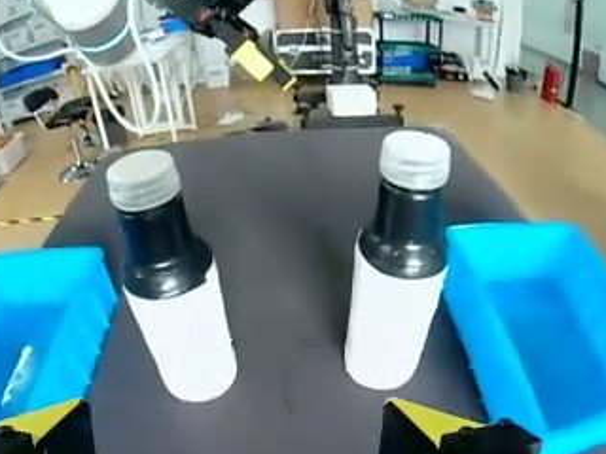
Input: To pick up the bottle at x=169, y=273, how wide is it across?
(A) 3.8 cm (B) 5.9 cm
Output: (B)
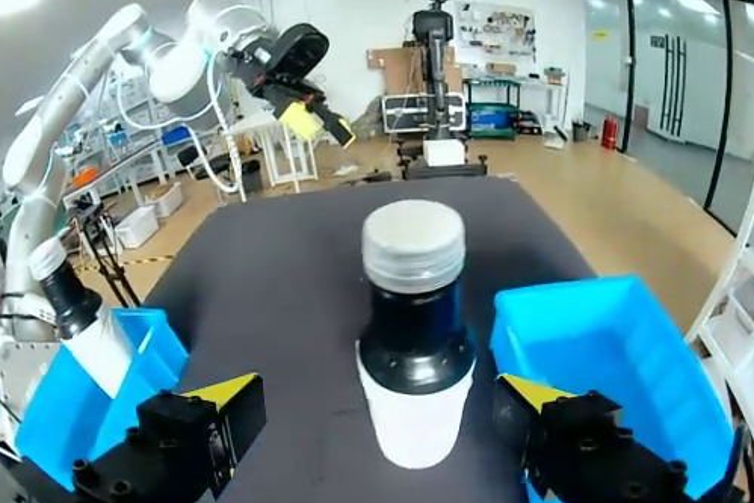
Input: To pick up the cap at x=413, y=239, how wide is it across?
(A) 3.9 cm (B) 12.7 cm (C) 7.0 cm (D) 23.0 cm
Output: (A)
